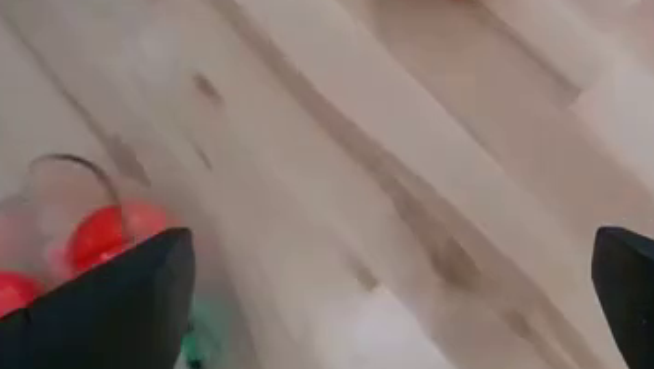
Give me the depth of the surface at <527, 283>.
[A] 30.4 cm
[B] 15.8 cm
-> A
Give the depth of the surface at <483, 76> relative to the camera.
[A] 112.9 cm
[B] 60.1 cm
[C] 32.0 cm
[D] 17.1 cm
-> C
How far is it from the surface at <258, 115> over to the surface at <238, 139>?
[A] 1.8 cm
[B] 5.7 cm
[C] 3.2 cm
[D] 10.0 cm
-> A
